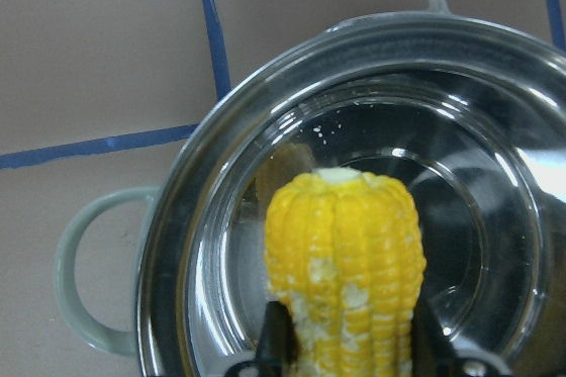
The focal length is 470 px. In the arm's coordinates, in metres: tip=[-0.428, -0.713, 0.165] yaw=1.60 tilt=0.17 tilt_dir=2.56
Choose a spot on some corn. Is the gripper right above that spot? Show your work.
Corn: at (343, 270)
Going straight down, the gripper lands at: (346, 329)
Offset right in the picture ≈ -0.003 m
Offset up in the picture ≈ 0.024 m
Picture right, in the arm's axes = (cos(yaw), sin(yaw)) = (cos(1.60), sin(1.60)) = (-0.029, 1.000)
Picture up, in the arm's axes = (-sin(yaw), cos(yaw)) = (-1.000, -0.029)
Move = offset right × picture right + offset up × picture up = -0.003 × (-0.029, 1.000) + 0.024 × (-1.000, -0.029) = (-0.024, -0.004) m
New position = tip + move = (-0.428, -0.713) + (-0.024, -0.004) = (-0.452, -0.717) m
Distance to move = √((-0.024)² + (-0.004)²) = 0.024 m
Lined up (within 0.02 m)? 0.024 ≥ 0.02, so no
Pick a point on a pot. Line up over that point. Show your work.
Pot: at (175, 242)
Going straight down, the gripper lands at: (346, 329)
Offset right in the picture ≈ -0.064 m
Offset up in the picture ≈ 0.027 m
Picture right, in the arm's axes = (cos(yaw), sin(yaw)) = (cos(1.60), sin(1.60)) = (-0.029, 1.000)
Picture up, in the arm's axes = (-sin(yaw), cos(yaw)) = (-1.000, -0.029)
Move = offset right × picture right + offset up × picture up = -0.064 × (-0.029, 1.000) + 0.027 × (-1.000, -0.029) = (-0.025, -0.065) m
New position = tip + move = (-0.428, -0.713) + (-0.025, -0.065) = (-0.453, -0.778) m
Distance to move = √((-0.025)² + (-0.065)²) = 0.070 m
Lined up before the move (within 0.02 m)? 0.070 ≥ 0.02, so no
